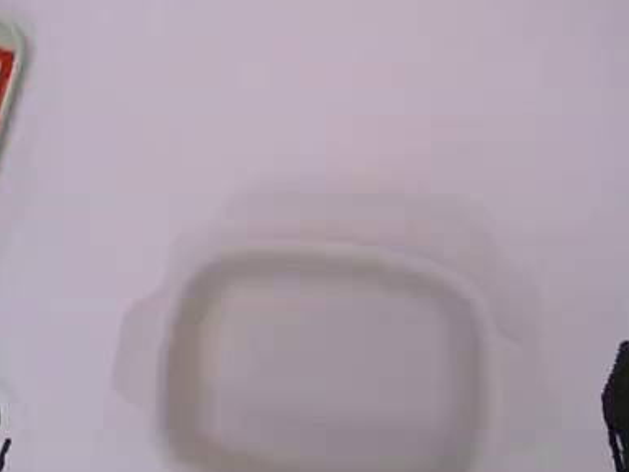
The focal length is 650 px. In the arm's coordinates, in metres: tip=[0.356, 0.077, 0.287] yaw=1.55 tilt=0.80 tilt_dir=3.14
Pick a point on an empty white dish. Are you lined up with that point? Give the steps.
Empty white dish: pixel (333, 361)
Going straight down, the gripper lands at: (318, 382)
Gap right in the image ~ 0.010 m
Gap up in the image ~ 0.012 m
Image right, in the arm's axes = (cos(yaw), sin(yaw)) = (cos(1.55), sin(1.55)) = (0.021, 1.000)
Image up, in the arm's axes = (-sin(yaw), cos(yaw)) = (-1.000, 0.021)
Move = gap right * image right + gap up * image up = 0.010 * (0.021, 1.000) + 0.012 * (-1.000, 0.021) = (-0.012, 0.010) m
New position = tip + move = (0.356, 0.077) + (-0.012, 0.010) = (0.344, 0.087) m
Distance to move = sqrt((-0.012)**2 + 0.010**2) = 0.016 m
Lined up (within 0.02 m)? 0.016 < 0.02, so yes
